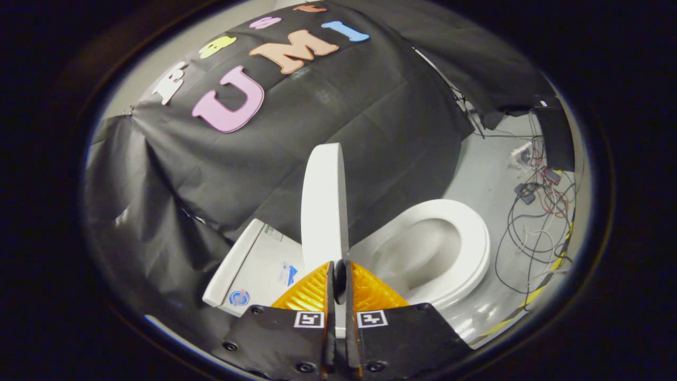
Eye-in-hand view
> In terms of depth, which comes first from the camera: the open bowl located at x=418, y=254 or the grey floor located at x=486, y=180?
The open bowl, I think.
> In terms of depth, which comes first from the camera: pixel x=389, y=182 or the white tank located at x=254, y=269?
The white tank located at x=254, y=269, I think.
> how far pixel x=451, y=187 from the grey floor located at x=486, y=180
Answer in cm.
Around 22.1 cm, point to point.
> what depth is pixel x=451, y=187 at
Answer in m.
Looks like 0.838 m.
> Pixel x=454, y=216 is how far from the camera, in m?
0.319 m, roughly.
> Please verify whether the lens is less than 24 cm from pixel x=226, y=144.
No.
